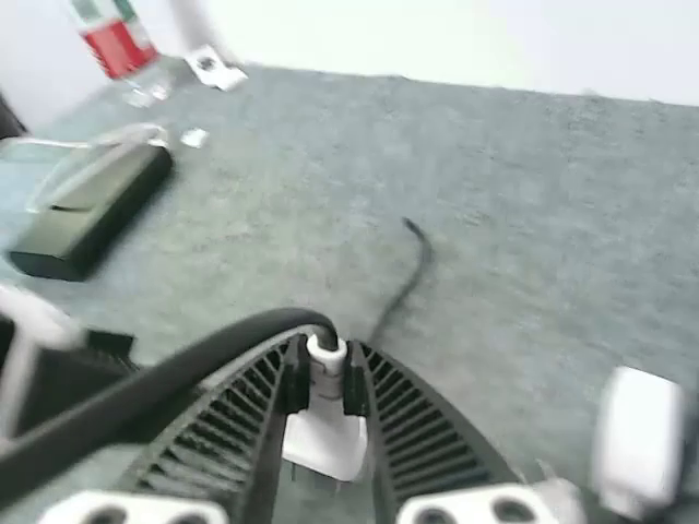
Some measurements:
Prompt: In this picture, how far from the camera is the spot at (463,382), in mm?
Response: 246 millimeters

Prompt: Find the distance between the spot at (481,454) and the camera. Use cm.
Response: 8.6 centimeters

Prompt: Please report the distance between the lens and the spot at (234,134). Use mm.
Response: 456 millimeters

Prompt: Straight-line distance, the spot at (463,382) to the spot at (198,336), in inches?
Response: 6.3 inches

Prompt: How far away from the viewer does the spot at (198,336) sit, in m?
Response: 0.298 meters

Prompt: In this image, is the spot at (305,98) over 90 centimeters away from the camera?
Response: no

